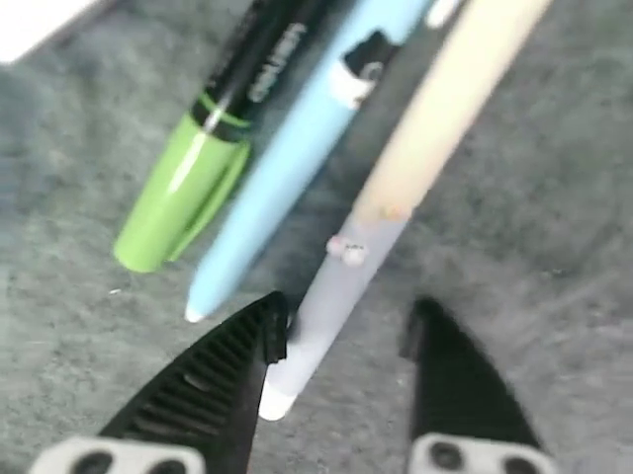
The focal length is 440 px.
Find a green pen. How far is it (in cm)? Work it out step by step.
Pixel: (194, 177)
Endpoints: (189, 113), (249, 145)
Span in the image = √((249 - 189)² + (145 - 113)²) = 68 px
True span ≈ 1.4 cm
Depth = focal length × true span / span in the image = 440 × 1.4 / 68 = 9.1 cm
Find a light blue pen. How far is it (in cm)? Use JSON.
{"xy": [377, 27], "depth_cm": 7.9}
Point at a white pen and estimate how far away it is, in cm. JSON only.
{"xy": [491, 30], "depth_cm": 8.1}
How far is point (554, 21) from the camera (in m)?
0.082
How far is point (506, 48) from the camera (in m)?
0.082
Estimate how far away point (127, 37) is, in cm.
8.7
